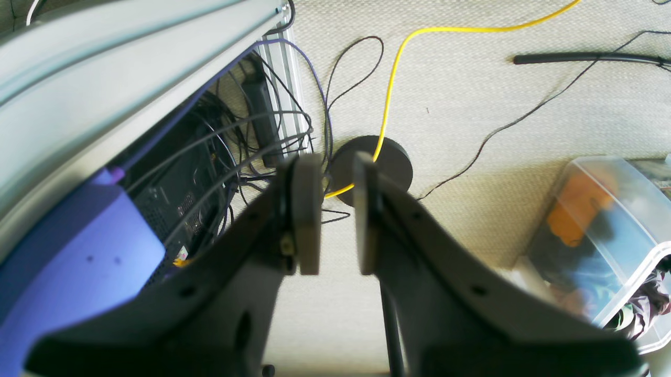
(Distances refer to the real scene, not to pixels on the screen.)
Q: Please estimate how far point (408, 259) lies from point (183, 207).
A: approx 21.9 inches
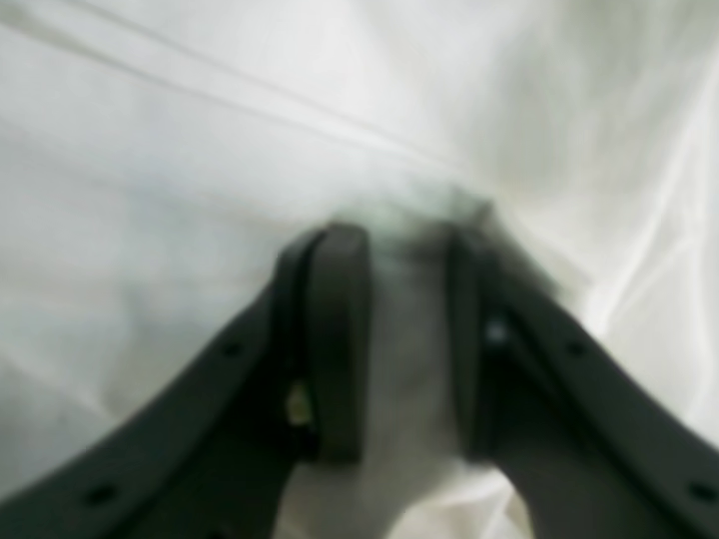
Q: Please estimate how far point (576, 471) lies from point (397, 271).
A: approx 2.1 inches
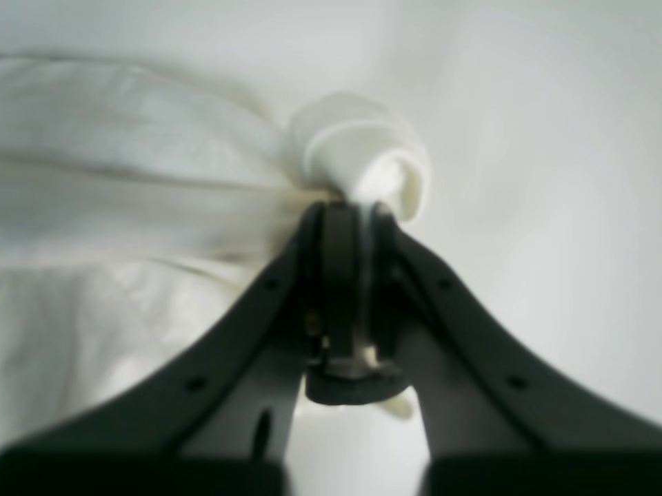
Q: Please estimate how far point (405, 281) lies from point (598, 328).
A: approx 10.3 inches
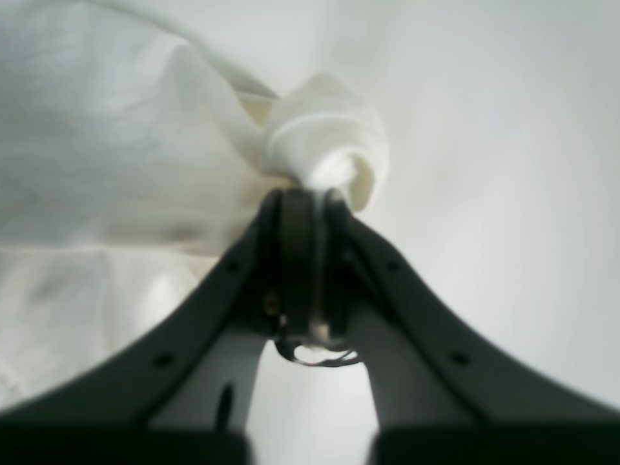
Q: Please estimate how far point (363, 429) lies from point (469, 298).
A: approx 4.9 inches
